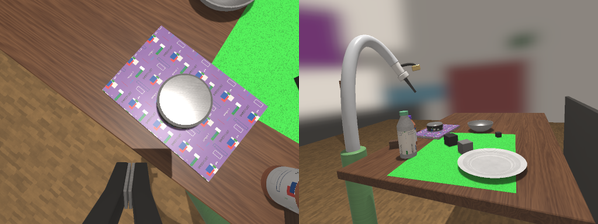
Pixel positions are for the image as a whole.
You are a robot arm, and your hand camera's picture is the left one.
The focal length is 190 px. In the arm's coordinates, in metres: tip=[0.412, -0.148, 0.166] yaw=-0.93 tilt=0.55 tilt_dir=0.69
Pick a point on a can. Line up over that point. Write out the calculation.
Can: pixel (184, 101)
Where the gripper would land: (147, 151)
Error right in the image ≈ 0.056 m
Error up in the image ≈ 0.077 m
Image right, in the arm's axes = (cos(yaw), sin(yaw)) = (cos(-0.93), sin(-0.93)) = (0.598, -0.802)
Image up, in the arm's axes = (-sin(yaw), cos(yaw)) = (0.802, 0.598)
Move = error right × image right + error up × image up = 0.056 × (0.598, -0.802) + 0.077 × (0.802, 0.598) = (0.095, 0.001) m
Goal = tip + move = (0.412, -0.148) + (0.095, 0.001) = (0.507, -0.147) m
Length of the move = √(0.095² + 0.001²) = 0.095 m
Lined up to begin with (within 0.02 m)? 0.095 ≥ 0.02, so no
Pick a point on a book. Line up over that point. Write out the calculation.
Book: pixel (202, 138)
Where the gripper would land: (147, 151)
Error right in the image ≈ 0.091 m
Error up in the image ≈ 0.022 m
Image right, in the arm's axes = (cos(yaw), sin(yaw)) = (cos(-0.93), sin(-0.93)) = (0.598, -0.802)
Image up, in the arm's axes = (-sin(yaw), cos(yaw)) = (0.802, 0.598)
Move = error right × image right + error up × image up = 0.091 × (0.598, -0.802) + 0.022 × (0.802, 0.598) = (0.072, -0.060) m
Goal = tip + move = (0.412, -0.148) + (0.072, -0.060) = (0.484, -0.208) m
Length of the move = √(0.072² + (-0.060)²) = 0.094 m
Lined up to begin with (within 0.02 m)? 0.094 ≥ 0.02, so no
